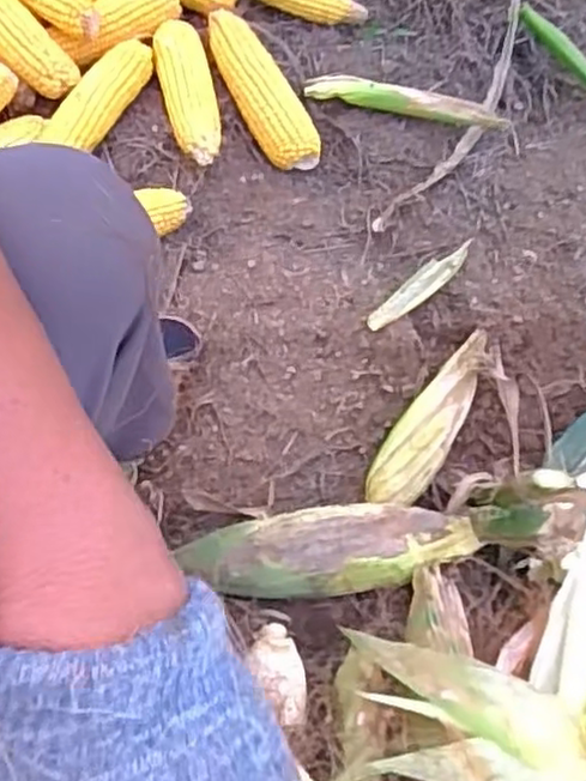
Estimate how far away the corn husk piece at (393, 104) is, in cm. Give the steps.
Endpoints: (304, 84), (505, 120)
Physical span ~ 23.5 cm
Apparent span = sqrt((505 - 304)**2 + (120 - 84)**2) = 204 px
Focal length ~ 790 px
Depth = focal length * physical span / apparent span = 790 * 23.5 / 204 = 91.0 cm
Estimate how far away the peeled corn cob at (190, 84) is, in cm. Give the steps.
Endpoints: (169, 20), (207, 165)
Physical span ~ 17.0 cm
Apparent span = sqrt((207 - 169)**2 + (165 - 20)**2) = 150 px
Depth = focal length * physical span / apparent span = 790 * 17.0 / 150 = 89.5 cm
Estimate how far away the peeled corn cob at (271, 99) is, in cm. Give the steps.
Endpoints: (212, 11), (308, 170)
Physical span ~ 21.3 cm
Apparent span = sqrt((308 - 212)**2 + (170 - 11)**2) = 186 px
Depth = focal length * physical span / apparent span = 790 * 21.3 / 186 = 90.5 cm
